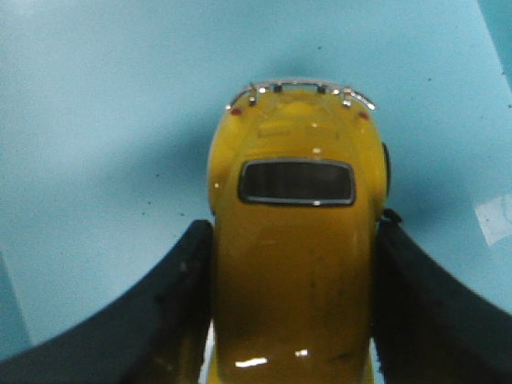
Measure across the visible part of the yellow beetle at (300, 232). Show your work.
Real span ≈ 3.6 cm
Opposite edges: (215, 232), (374, 233)
Span in pixels = sqrt((374 - 215)^2 + (233 - 232)^2) = 159 px
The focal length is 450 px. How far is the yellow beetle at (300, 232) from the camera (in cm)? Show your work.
Depth = focal length * real span / span in pixels = 450 * 3.6 / 159 = 10.2 cm
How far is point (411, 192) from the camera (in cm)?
18.3
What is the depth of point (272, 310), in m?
0.071
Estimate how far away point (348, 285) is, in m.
0.082
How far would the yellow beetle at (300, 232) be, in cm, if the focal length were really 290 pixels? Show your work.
Depth = focal length * real span / span in pixels = 290 * 3.6 / 159 = 6.6 cm
